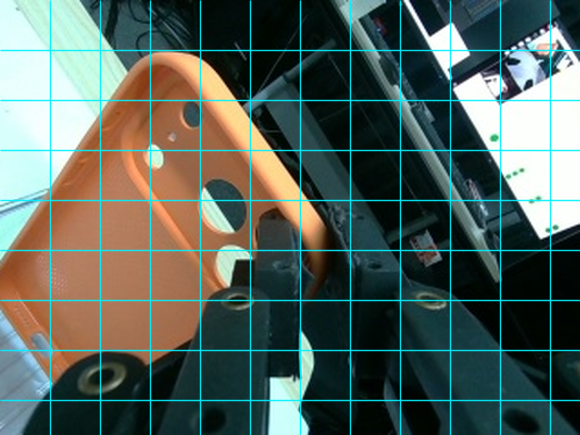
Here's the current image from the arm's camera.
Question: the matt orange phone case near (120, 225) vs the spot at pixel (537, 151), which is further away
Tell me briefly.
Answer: The spot at pixel (537, 151), I'd say.

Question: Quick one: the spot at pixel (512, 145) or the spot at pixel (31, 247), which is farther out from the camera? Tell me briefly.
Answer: The spot at pixel (512, 145), by depth.

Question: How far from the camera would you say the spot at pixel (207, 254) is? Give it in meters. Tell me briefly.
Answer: Estimated at 0.115 metres.

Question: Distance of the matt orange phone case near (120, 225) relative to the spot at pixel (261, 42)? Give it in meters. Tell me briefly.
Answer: It comes to 1.789 metres.

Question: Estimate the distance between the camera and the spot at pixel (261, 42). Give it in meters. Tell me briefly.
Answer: Looks like 1.736 metres.

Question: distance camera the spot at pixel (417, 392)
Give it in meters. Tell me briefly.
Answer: The spot at pixel (417, 392) sits about 0.067 metres away.

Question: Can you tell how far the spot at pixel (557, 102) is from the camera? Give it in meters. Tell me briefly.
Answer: 1.236 metres from the camera.

